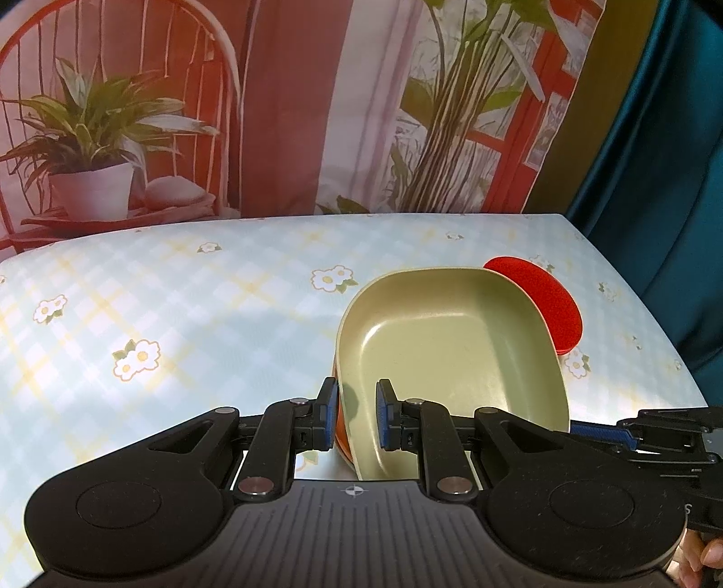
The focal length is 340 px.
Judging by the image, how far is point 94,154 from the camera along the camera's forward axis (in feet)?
0.97

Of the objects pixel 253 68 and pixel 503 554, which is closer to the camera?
pixel 503 554

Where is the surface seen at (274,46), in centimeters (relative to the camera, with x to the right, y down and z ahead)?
(-8.9, -27.9, 28.2)

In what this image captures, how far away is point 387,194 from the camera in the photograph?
1.573 ft

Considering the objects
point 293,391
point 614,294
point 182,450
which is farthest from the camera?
point 614,294

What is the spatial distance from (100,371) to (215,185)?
0.918ft

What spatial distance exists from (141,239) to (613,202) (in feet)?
2.72

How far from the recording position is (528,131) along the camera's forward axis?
1.411 feet

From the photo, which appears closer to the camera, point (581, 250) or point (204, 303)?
point (204, 303)

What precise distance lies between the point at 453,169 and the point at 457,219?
0.08 metres

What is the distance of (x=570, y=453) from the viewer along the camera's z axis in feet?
0.20

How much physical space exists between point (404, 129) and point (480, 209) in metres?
0.20

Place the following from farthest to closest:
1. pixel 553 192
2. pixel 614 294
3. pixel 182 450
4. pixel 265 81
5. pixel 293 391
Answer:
pixel 553 192 → pixel 614 294 → pixel 265 81 → pixel 293 391 → pixel 182 450

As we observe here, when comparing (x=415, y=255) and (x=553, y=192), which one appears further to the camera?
(x=553, y=192)

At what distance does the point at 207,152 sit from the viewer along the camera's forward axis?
1.179ft

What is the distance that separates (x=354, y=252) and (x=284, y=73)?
22.3 cm

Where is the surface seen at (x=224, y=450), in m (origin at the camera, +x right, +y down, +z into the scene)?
(-0.034, 0.037, 0.077)

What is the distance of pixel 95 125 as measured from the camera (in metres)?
0.27

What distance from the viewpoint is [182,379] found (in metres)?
0.23

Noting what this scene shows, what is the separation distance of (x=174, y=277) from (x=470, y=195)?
43.5 centimetres

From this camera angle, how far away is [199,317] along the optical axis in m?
0.27

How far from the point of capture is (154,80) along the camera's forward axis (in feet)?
0.87

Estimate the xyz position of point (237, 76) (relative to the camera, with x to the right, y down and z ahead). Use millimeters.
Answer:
(-132, -252, 297)
